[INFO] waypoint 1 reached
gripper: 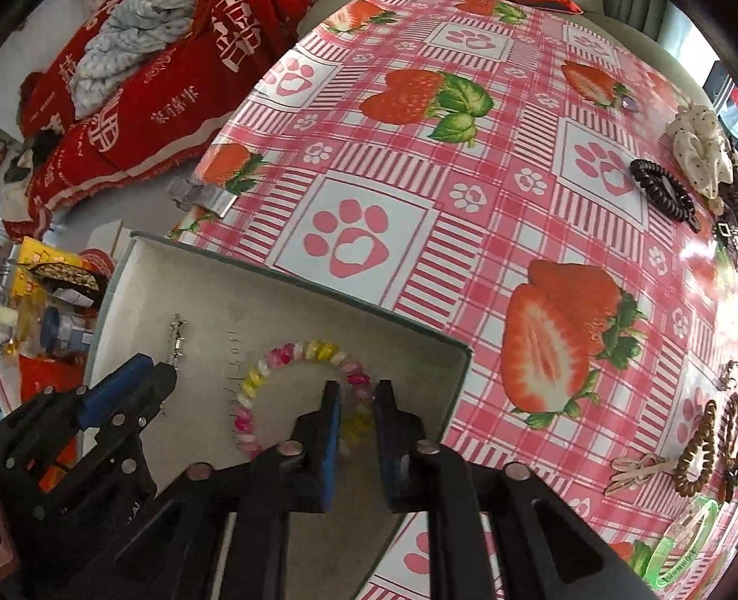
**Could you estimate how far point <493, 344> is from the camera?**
0.127m

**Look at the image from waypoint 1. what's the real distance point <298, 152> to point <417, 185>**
0.085m

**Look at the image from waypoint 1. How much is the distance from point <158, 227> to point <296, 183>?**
1.108m

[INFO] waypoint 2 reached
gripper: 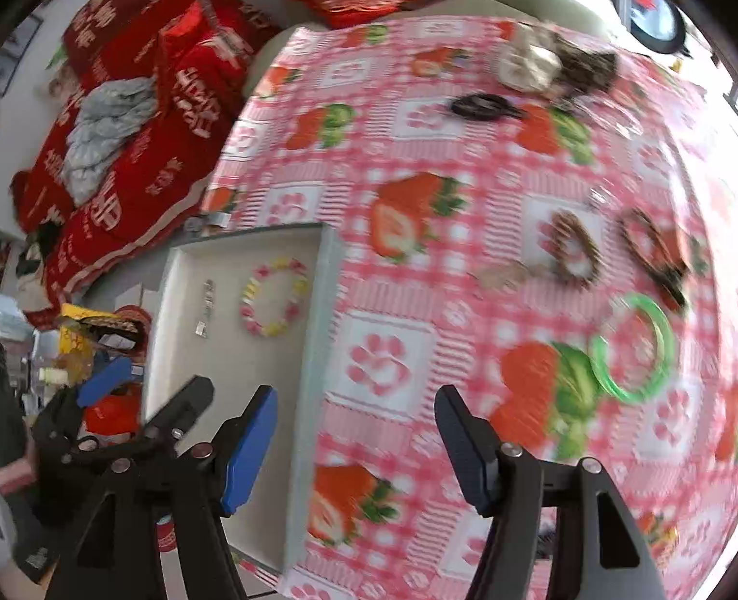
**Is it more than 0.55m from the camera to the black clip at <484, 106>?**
no

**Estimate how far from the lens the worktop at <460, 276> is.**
0.212m

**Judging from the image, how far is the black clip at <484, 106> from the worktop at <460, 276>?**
0.183m

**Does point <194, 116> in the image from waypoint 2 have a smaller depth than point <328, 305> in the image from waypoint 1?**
no

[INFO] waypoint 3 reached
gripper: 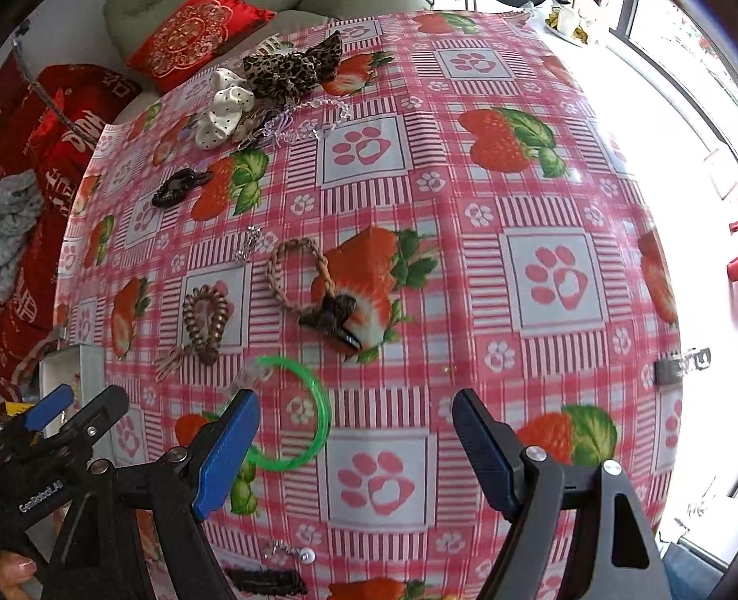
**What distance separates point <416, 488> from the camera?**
0.155m

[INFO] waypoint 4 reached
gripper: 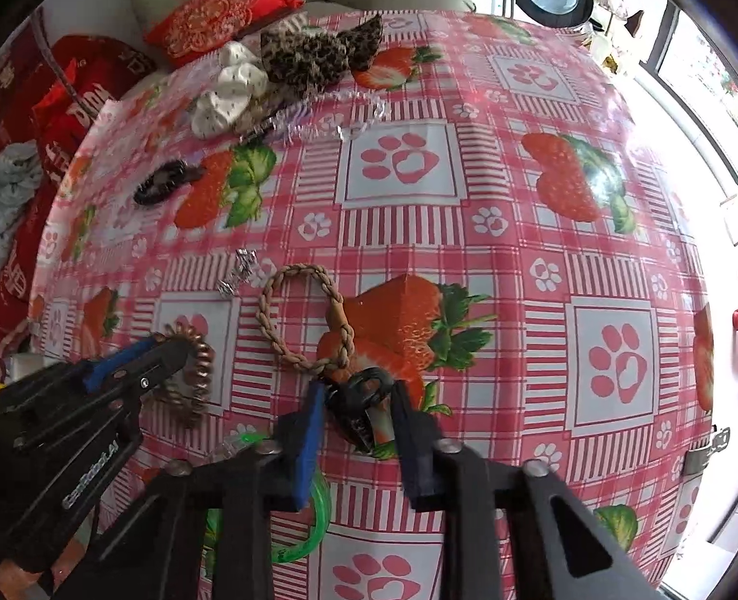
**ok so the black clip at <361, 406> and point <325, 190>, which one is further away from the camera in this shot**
point <325, 190>

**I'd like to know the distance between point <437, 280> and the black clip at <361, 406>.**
0.071m

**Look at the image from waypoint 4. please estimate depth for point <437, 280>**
0.146m

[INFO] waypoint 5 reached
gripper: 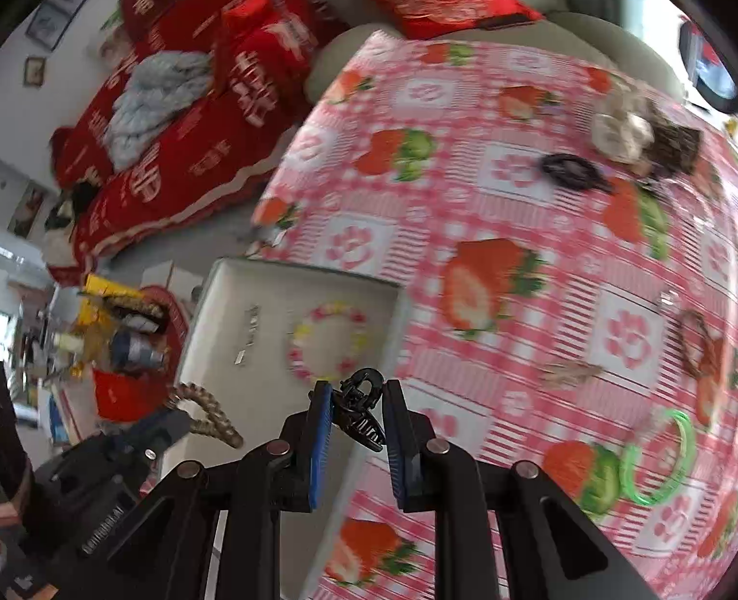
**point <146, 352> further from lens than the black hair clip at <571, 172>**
yes

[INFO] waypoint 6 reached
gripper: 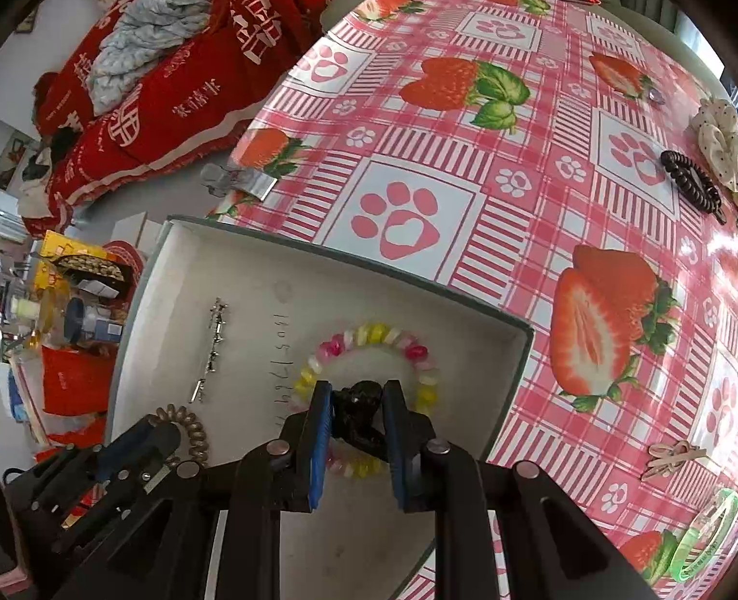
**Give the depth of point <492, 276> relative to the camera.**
0.132m

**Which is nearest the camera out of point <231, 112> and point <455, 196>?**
point <455, 196>

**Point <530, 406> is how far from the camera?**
0.114m

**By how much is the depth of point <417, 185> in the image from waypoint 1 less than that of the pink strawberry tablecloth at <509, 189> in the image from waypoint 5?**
0.081m

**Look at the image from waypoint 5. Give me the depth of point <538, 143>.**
0.238m

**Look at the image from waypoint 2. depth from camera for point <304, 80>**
0.354m

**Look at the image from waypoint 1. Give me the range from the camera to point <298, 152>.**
0.178m

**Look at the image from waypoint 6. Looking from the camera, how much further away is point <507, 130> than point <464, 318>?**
0.035m

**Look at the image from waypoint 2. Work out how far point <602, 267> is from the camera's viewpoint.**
0.177m

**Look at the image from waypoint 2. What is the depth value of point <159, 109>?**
0.743m

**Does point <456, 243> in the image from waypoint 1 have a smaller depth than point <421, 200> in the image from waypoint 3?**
yes

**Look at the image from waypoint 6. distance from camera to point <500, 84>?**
0.155m

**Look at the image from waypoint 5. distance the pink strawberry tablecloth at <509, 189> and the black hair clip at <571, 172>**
0.068m

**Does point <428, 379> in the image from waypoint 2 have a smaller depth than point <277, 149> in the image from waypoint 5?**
yes

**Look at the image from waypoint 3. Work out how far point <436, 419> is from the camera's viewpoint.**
0.164m

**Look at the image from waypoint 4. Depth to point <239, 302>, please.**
0.160m

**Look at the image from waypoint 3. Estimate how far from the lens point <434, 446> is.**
0.160m

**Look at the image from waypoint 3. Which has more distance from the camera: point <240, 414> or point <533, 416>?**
point <533, 416>

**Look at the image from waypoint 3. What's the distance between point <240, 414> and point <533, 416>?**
0.161m

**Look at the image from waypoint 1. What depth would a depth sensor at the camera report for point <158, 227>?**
0.931m

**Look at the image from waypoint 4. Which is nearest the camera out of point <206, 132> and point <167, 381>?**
point <167, 381>

